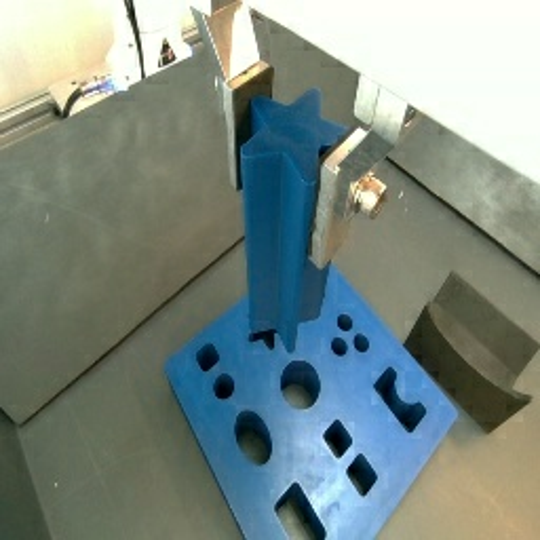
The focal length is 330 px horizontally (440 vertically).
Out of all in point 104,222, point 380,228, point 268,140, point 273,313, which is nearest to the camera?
point 268,140

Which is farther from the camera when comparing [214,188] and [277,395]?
[214,188]

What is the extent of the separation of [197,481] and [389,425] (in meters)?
0.21

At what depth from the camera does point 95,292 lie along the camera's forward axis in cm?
40.4

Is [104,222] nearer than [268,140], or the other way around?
[268,140]

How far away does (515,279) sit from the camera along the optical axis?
19.59 inches

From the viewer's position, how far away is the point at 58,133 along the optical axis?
369mm

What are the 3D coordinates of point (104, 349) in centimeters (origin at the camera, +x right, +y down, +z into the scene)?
(-20.1, 7.3, 41.5)

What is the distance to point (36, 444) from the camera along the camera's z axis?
36.8 cm

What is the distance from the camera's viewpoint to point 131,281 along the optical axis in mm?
428

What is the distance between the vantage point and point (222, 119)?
19.07 inches

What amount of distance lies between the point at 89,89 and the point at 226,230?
0.35 metres

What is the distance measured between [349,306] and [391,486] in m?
0.15

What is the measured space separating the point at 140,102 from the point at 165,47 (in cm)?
17.4

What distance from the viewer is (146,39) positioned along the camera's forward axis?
528 mm

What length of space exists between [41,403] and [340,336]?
0.35 meters

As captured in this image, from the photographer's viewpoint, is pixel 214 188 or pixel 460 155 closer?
pixel 214 188

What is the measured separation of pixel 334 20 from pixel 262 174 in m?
0.05

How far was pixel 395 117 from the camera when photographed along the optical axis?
9.3 cm

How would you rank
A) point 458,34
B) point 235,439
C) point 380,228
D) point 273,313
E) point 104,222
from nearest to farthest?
point 458,34, point 273,313, point 235,439, point 104,222, point 380,228

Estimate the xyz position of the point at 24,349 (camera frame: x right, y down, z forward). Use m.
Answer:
(-0.265, 0.064, 0.362)

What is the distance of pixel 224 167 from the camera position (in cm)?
49.2

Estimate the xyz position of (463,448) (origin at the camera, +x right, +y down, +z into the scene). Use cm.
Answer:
(23.1, 15.3, 38.0)
